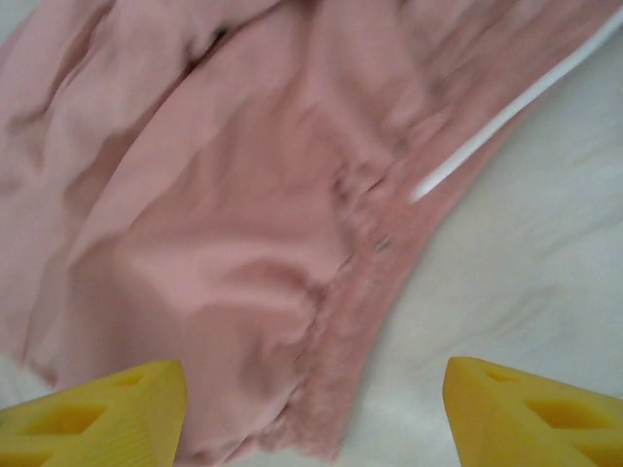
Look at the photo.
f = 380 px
Prompt: State the lateral offset of the white drawstring @ (505, 116) with respect to the gripper tips. I need it in millimetres. Use signs: + is right.
Response: +95

Prompt: If I'm looking through this camera, how far away is the white drawstring @ (505, 116), in millimetres?
Response: 185

Prompt: Determine the vertical component, in the gripper camera image, of the white drawstring @ (505, 116)'s offset from the gripper's pointing line. I need it in millimetres. Positive means down.
Response: -43

